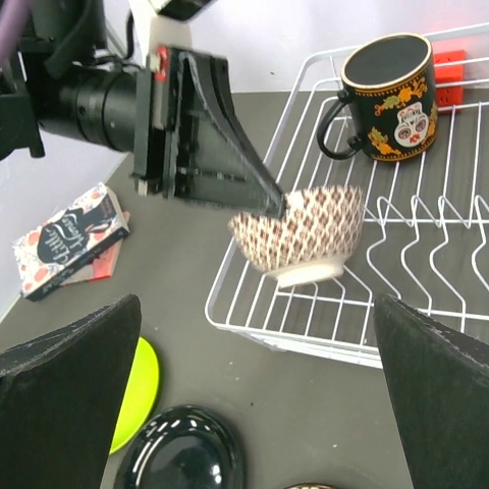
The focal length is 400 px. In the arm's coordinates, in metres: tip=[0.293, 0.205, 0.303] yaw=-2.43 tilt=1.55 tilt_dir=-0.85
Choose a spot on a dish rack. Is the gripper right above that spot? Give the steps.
Dish rack: at (476, 236)
Going straight down, the gripper lands at: (375, 455)
Offset right in the image: about 0.144 m
Offset up in the image: about 0.201 m
Image right, in the arm's axes = (cos(yaw), sin(yaw)) = (cos(-2.43), sin(-2.43)) = (-0.757, -0.653)
Image up, in the arm's axes = (-sin(yaw), cos(yaw)) = (0.653, -0.757)
Move = offset right * image right + offset up * image up = 0.144 * (-0.757, -0.653) + 0.201 * (0.653, -0.757) = (0.022, -0.246) m
Target = tip + move = (0.293, 0.205) + (0.022, -0.246) = (0.315, -0.041) m
Distance to move = sqrt(0.022^2 + (-0.246)^2) = 0.247 m
Lined up (within 0.02 m)? 0.247 >= 0.02, so no
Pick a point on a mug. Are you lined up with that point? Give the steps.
Mug: at (387, 92)
Going straight down, the gripper lands at: (375, 455)
Offset right in the image: about 0.089 m
Offset up in the image: about 0.321 m
Image right, in the arm's axes = (cos(yaw), sin(yaw)) = (cos(-2.43), sin(-2.43)) = (-0.757, -0.653)
Image up, in the arm's axes = (-sin(yaw), cos(yaw)) = (0.653, -0.757)
Move = offset right * image right + offset up * image up = 0.089 * (-0.757, -0.653) + 0.321 * (0.653, -0.757) = (0.142, -0.301) m
Target = tip + move = (0.293, 0.205) + (0.142, -0.301) = (0.435, -0.096) m
Distance to move = sqrt(0.142^2 + (-0.301)^2) = 0.333 m
Lined up (within 0.02 m)? 0.333 >= 0.02, so no
